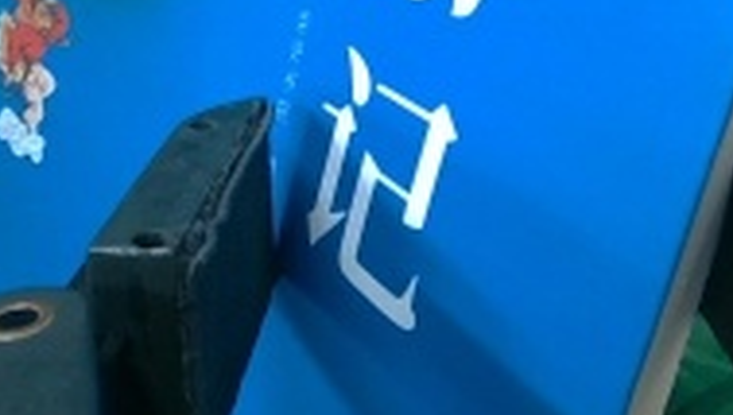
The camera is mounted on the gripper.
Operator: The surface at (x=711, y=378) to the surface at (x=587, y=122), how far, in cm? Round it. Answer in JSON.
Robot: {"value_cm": 9}
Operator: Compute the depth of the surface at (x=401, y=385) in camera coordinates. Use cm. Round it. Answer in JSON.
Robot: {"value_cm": 9}
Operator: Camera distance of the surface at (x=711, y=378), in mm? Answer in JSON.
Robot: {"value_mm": 146}
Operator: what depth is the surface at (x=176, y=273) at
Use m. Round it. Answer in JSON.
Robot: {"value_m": 0.07}
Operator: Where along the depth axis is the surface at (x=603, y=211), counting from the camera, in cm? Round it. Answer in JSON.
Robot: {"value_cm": 7}
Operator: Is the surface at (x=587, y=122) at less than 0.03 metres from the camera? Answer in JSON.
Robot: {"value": false}
